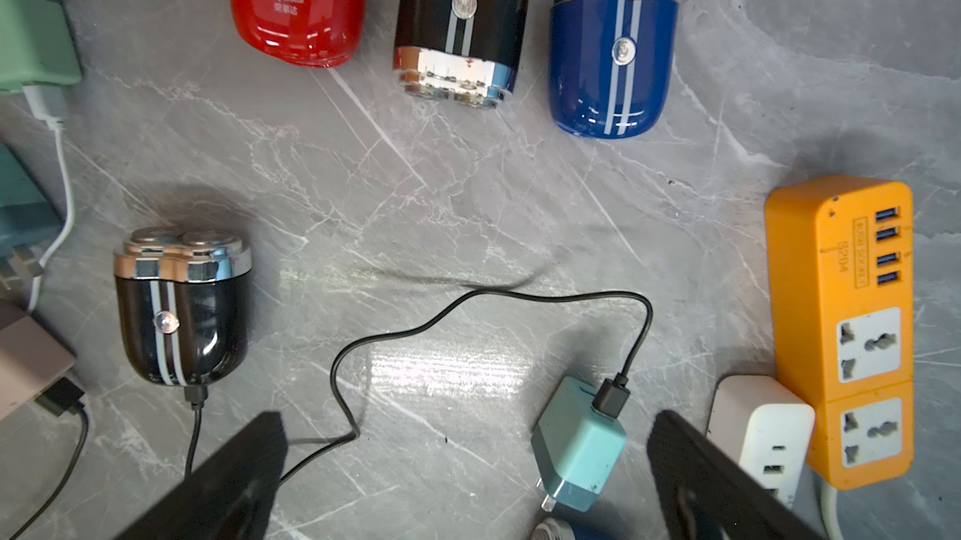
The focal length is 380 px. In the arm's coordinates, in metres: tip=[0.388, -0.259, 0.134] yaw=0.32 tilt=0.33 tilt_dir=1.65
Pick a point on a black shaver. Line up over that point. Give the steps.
Black shaver: pixel (180, 313)
Spot straight below the gripper: (453, 281)
Gap right in the image: about -0.125 m
Gap up in the image: about -0.002 m
Image right, in the arm's axes = (cos(yaw), sin(yaw)) = (cos(0.32), sin(0.32)) = (0.949, 0.315)
Image up, in the arm's axes = (-sin(yaw), cos(yaw)) = (-0.315, 0.949)
Move = gap right * image right + gap up * image up = -0.125 * (0.949, 0.315) + (-0.002) * (-0.315, 0.949) = (-0.118, -0.041) m
Target = tip + move = (0.388, -0.259) + (-0.118, -0.041) = (0.270, -0.300) m
Distance to move = sqrt((-0.118)^2 + (-0.041)^2) = 0.125 m
Lined up to begin with (within 0.02 m)? 0.125 >= 0.02, so no
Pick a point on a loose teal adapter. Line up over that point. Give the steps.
Loose teal adapter: pixel (579, 441)
Spot straight below the gripper: (453, 281)
Gap right in the image: about 0.061 m
Gap up in the image: about -0.068 m
Image right, in the arm's axes = (cos(yaw), sin(yaw)) = (cos(0.32), sin(0.32)) = (0.949, 0.315)
Image up, in the arm's axes = (-sin(yaw), cos(yaw)) = (-0.315, 0.949)
Move = gap right * image right + gap up * image up = 0.061 * (0.949, 0.315) + (-0.068) * (-0.315, 0.949) = (0.079, -0.045) m
Target = tip + move = (0.388, -0.259) + (0.079, -0.045) = (0.467, -0.304) m
Distance to move = sqrt(0.079^2 + (-0.045)^2) = 0.091 m
Lined up to begin with (within 0.02 m)? 0.091 >= 0.02, so no
